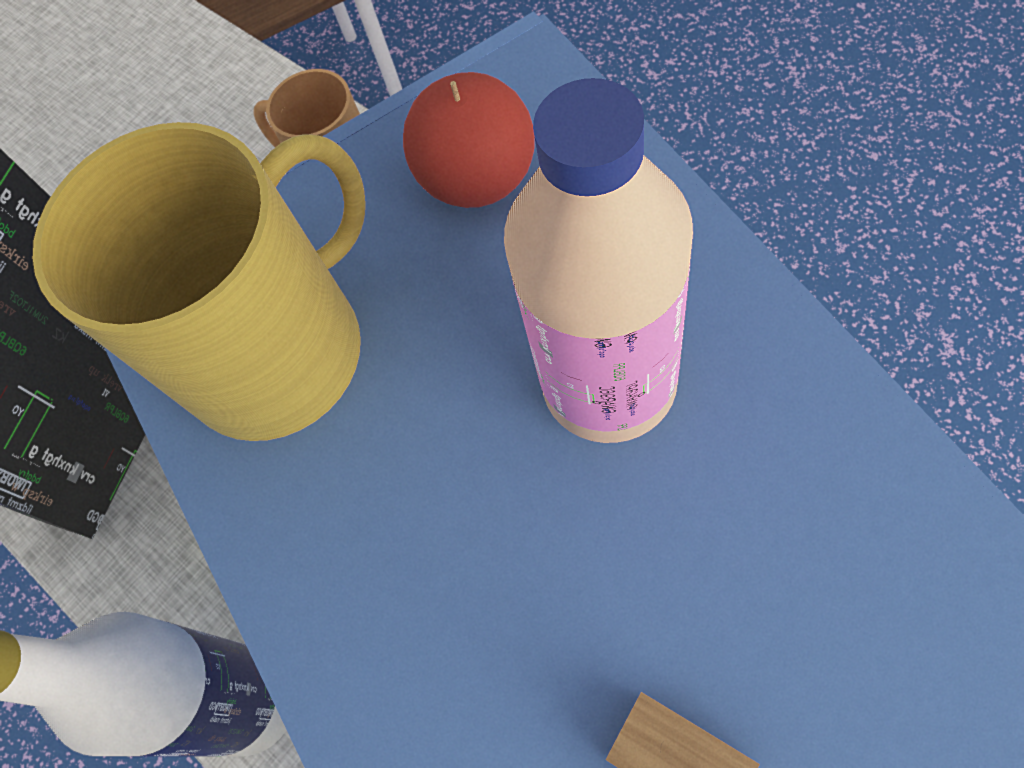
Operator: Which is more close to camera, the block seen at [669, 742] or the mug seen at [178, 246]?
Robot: block
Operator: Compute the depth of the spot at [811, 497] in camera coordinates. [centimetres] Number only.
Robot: 36.0
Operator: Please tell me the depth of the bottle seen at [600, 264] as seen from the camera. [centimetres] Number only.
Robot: 25.9
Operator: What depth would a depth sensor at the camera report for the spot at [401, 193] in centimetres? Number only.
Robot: 45.0
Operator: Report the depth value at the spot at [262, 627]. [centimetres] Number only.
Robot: 37.0
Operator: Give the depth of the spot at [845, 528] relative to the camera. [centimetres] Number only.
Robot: 35.4
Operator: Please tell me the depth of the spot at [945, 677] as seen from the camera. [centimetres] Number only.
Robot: 32.7
